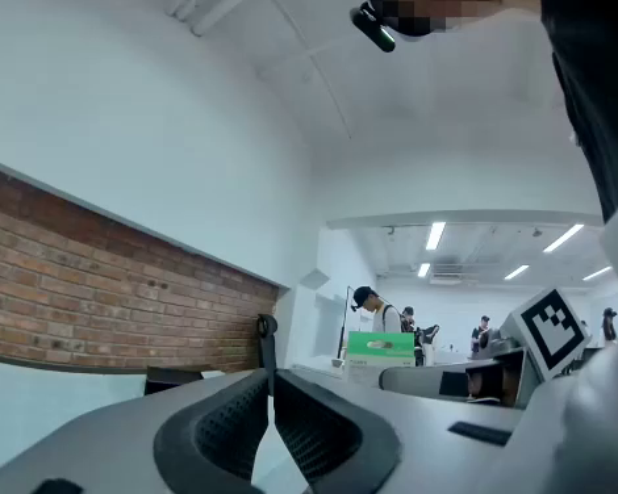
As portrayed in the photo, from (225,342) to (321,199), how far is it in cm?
158.9

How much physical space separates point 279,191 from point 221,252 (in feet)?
2.63

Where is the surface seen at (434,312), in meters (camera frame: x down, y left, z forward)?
(1.878, -3.944, 5.631)

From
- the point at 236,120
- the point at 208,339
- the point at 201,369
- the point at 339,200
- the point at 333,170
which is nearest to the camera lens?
the point at 201,369

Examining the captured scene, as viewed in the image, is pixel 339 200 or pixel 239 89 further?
pixel 339 200

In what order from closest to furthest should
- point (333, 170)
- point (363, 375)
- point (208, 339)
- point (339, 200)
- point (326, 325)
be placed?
point (363, 375), point (208, 339), point (339, 200), point (333, 170), point (326, 325)

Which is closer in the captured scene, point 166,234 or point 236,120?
point 166,234

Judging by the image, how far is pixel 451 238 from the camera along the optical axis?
4011mm

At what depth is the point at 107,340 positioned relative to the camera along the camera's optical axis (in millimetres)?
517

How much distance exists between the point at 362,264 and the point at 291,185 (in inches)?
126.52

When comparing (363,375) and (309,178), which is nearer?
(363,375)

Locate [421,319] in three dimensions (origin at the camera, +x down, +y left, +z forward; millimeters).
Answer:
(2135, -3543, 5671)

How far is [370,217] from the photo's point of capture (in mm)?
1813

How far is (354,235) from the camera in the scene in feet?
12.84

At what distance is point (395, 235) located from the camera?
419.5 cm

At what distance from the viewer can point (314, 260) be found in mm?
1718

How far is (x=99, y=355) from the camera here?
1.537ft

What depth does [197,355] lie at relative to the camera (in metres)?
0.94

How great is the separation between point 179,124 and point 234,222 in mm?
629

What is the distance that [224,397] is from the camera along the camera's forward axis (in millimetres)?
63

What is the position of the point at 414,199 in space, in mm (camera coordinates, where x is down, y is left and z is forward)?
(-417, -905, 1657)

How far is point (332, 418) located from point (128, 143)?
104.2cm

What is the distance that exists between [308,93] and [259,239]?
151.9 cm
